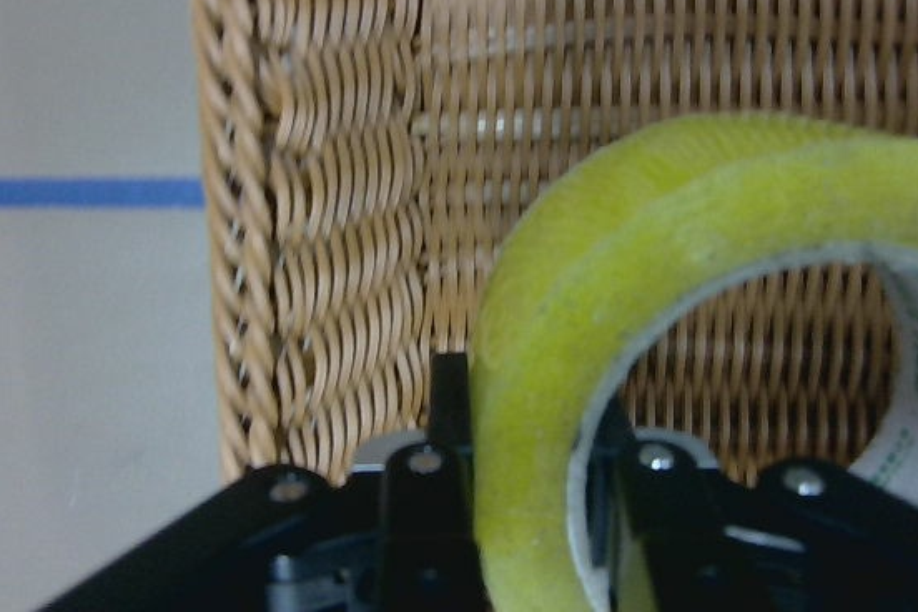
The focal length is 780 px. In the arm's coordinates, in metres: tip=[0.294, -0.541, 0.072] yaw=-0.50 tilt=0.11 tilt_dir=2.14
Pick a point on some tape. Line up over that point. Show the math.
Tape: pixel (695, 205)
Where the gripper would land: (520, 400)
Offset right in the image ≈ 0.027 m
Offset up in the image ≈ 0.046 m
Image right, in the arm's axes = (cos(yaw), sin(yaw)) = (cos(-0.50), sin(-0.50)) = (0.878, -0.479)
Image up, in the arm's axes = (-sin(yaw), cos(yaw)) = (0.479, 0.878)
Move = offset right × image right + offset up × image up = 0.027 × (0.878, -0.479) + 0.046 × (0.479, 0.878) = (0.046, 0.027) m
Target = tip + move = (0.294, -0.541) + (0.046, 0.027) = (0.340, -0.514) m
Distance to move = √(0.046² + 0.027²) = 0.053 m
Already lined up (within 0.02 m)? 0.053 ≥ 0.02, so no
